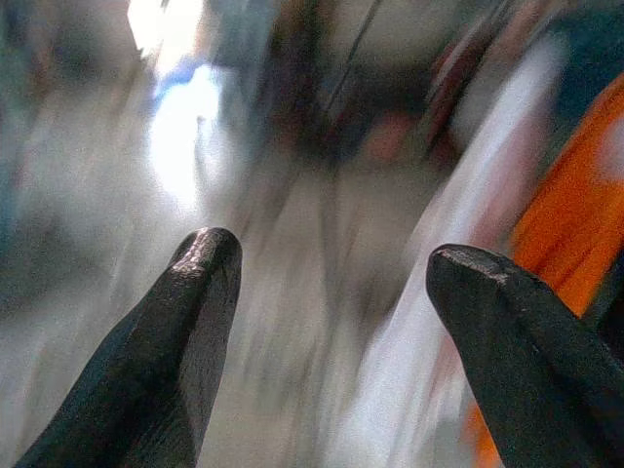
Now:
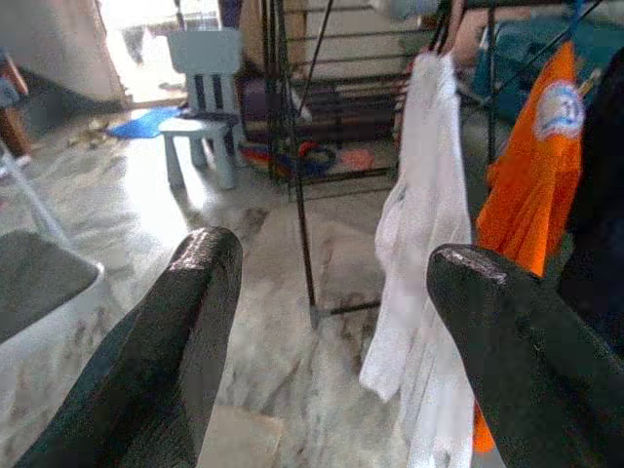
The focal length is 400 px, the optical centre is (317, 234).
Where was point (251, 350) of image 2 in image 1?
[264, 344]
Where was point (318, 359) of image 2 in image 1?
[331, 358]
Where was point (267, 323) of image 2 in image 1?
[282, 316]
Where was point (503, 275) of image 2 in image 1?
on the gripper
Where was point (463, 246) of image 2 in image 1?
on the gripper
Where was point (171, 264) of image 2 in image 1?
on the gripper
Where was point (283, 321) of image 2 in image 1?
[298, 315]
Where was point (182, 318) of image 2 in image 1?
on the gripper
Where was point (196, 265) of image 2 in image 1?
on the gripper
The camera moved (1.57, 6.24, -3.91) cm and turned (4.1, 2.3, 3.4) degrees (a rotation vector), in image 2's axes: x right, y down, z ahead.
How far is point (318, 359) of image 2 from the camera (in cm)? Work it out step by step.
In image 1: (331, 358)
Lens distortion: small
Without the rotation = (331, 358) rotated by (-4.1, -2.3, -3.4) degrees = (323, 389)
Shift in y = 389 - 359 = 30 px
Pixels from centre = 389 - 234 = 155 px
Depth = (focal length * move down - pixels from centre * move ahead) / shift = (400 * 6.24 - 155 * (-3.91)) / 30 = (2496 - (-606.05)) / 30 = 3102.05 / 30 = 103.4 cm
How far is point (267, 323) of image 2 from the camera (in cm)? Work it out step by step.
In image 1: (282, 316)
Lens distortion: small
Without the rotation = (282, 316) rotated by (-4.1, -2.3, -3.4) degrees = (271, 349)
Shift in y = 349 - 323 = 26 px
Pixels from centre = 349 - 234 = 115 px
Depth = (focal length * move down - pixels from centre * move ahead) / shift = (400 * 6.24 - 115 * (-3.91)) / 26 = (2496 - (-449.65)) / 26 = 2945.65 / 26 = 113.3 cm
